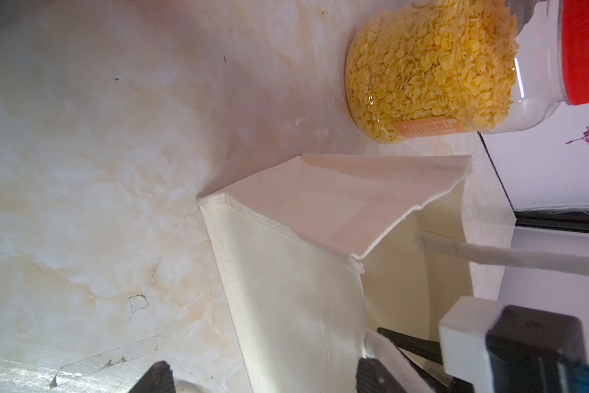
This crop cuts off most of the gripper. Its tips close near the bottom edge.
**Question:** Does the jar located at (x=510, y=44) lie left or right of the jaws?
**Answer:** Right.

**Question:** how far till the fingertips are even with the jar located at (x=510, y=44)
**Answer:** 19.8 cm.

